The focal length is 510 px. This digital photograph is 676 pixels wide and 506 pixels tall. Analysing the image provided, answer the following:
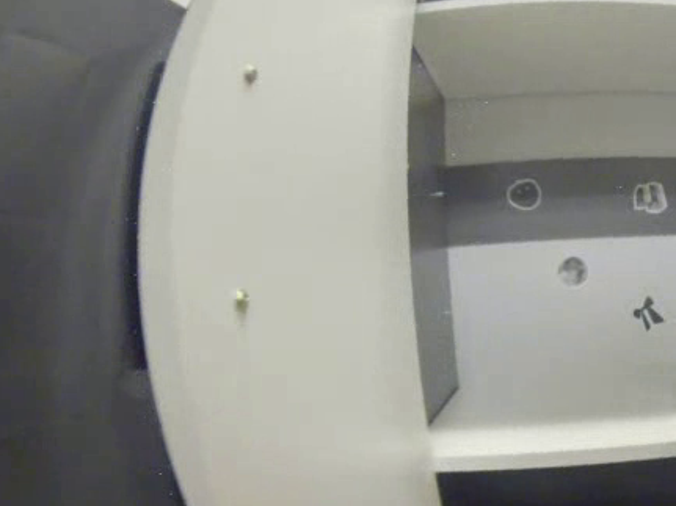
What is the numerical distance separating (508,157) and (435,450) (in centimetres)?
40.8

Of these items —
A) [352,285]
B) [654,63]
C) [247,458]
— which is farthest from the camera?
[654,63]

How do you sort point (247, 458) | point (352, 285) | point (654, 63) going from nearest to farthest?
point (247, 458) < point (352, 285) < point (654, 63)

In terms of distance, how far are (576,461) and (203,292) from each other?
29.3 centimetres

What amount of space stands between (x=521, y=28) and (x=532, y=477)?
592 mm

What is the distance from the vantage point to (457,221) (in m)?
0.60

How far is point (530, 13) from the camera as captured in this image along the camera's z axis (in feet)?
1.40

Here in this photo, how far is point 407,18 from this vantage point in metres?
0.43

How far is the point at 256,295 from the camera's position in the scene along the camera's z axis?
20.1 cm

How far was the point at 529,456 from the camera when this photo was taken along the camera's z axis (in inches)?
12.29

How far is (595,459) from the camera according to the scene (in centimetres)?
29.3

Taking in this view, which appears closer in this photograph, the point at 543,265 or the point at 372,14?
the point at 372,14

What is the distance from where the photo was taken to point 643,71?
492 mm

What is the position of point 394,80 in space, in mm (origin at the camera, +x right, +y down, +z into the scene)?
(33, -162, 398)

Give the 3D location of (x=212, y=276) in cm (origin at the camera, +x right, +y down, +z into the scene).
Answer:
(-4.6, 0.7, 17.7)

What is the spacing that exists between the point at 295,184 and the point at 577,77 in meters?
0.47

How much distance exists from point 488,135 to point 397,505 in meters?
0.49

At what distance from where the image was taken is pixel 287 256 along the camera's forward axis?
229mm

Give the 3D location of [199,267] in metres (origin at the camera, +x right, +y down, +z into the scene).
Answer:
(-0.049, 0.003, 0.172)

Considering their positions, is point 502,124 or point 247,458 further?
point 502,124

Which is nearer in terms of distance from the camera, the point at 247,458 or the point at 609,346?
the point at 247,458

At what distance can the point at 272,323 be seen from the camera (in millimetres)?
209

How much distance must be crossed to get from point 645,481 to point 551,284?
31.2 centimetres
